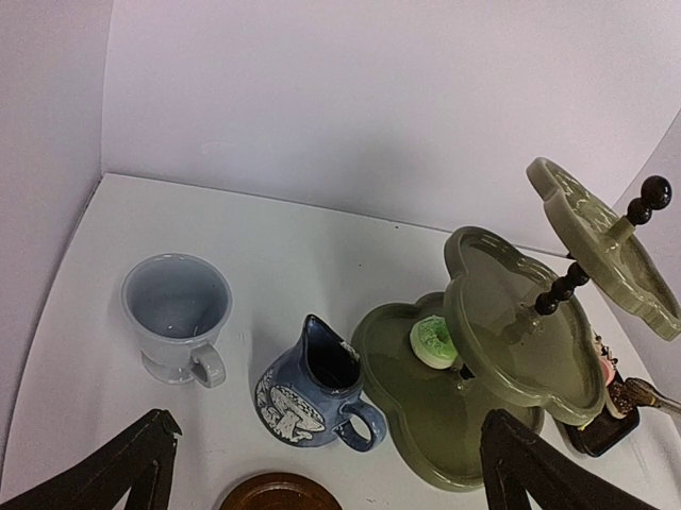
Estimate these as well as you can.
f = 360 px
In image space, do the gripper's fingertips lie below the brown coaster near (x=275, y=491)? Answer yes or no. No.
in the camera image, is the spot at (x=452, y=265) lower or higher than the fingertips The spot at (x=452, y=265) is higher in the camera image.
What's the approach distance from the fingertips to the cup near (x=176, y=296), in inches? Around 7.4 in to go.
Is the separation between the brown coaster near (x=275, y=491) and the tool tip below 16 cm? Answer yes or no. no
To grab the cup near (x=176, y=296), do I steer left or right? Easy: left.
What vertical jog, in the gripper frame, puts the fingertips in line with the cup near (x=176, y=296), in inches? It's 3.0 in down in the gripper's frame.
